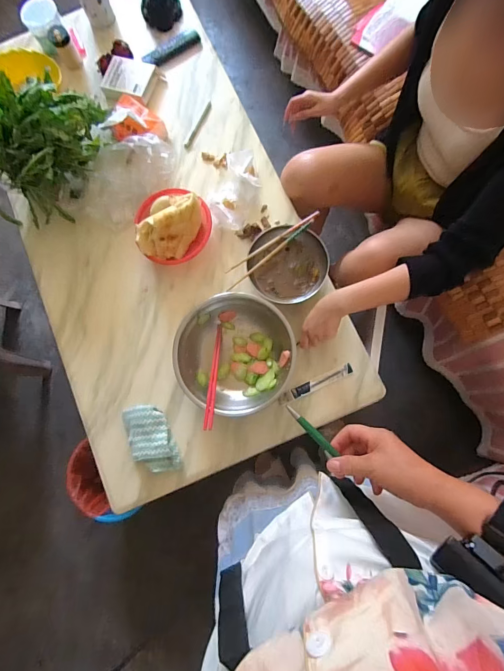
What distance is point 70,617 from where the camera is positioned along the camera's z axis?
1.182 metres

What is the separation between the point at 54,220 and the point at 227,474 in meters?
0.957

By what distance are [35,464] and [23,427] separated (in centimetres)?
14.8

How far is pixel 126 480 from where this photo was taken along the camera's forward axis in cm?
72.7

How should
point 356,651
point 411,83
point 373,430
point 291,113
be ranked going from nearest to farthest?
point 356,651 < point 373,430 < point 411,83 < point 291,113

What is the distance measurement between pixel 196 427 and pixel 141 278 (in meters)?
0.365

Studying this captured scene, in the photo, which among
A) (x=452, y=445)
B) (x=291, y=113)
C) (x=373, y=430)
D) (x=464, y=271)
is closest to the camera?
(x=373, y=430)

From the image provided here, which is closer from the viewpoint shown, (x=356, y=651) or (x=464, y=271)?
(x=356, y=651)

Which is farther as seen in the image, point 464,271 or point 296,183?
point 296,183

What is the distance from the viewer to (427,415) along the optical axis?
1200mm

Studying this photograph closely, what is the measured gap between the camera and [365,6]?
1003 mm

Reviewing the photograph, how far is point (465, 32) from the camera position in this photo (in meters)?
0.549

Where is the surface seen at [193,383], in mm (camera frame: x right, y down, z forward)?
(-124, 101, 724)

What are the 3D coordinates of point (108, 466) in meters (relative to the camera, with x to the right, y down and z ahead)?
(-0.309, 0.282, 0.730)

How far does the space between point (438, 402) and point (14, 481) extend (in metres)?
1.551

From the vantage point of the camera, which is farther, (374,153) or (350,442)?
(374,153)

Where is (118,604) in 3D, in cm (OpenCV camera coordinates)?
(-46.8, 94.2, 118.9)

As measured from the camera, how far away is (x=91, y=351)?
2.535ft

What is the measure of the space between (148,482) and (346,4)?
1.421 m

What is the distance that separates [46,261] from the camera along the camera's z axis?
2.705ft

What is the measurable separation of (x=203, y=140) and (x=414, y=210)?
0.563 metres

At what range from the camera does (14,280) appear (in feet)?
4.773

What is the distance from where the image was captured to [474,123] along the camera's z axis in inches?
23.32
